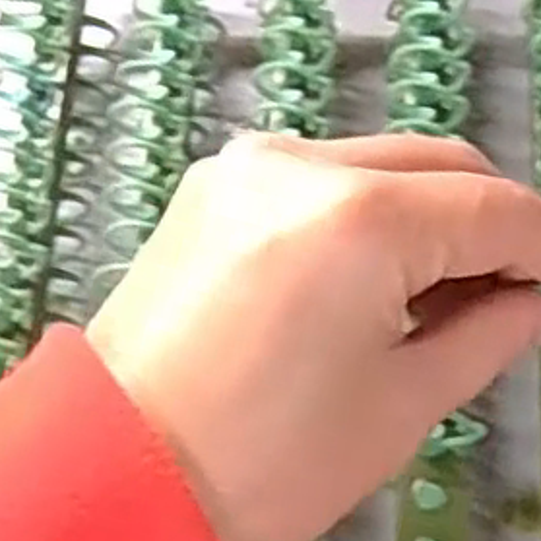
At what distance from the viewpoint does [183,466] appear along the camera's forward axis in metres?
0.222

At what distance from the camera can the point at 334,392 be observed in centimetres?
23.1

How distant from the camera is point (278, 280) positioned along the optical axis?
225 millimetres

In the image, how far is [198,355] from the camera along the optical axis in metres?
0.225

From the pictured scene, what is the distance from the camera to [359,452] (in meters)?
0.237

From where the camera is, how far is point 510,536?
14.05 inches

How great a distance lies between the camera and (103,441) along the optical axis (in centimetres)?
22.1

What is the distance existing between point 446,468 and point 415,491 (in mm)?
11

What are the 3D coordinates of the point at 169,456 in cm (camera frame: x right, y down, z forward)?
(-1.8, 3.4, 21.9)

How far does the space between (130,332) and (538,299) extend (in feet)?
0.326

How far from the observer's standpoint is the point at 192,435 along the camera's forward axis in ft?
0.732

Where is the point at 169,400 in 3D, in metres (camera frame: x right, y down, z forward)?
(-0.019, 0.024, 0.224)

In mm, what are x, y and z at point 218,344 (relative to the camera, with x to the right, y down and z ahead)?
(-10, 14, 225)

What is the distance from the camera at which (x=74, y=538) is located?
0.706 feet
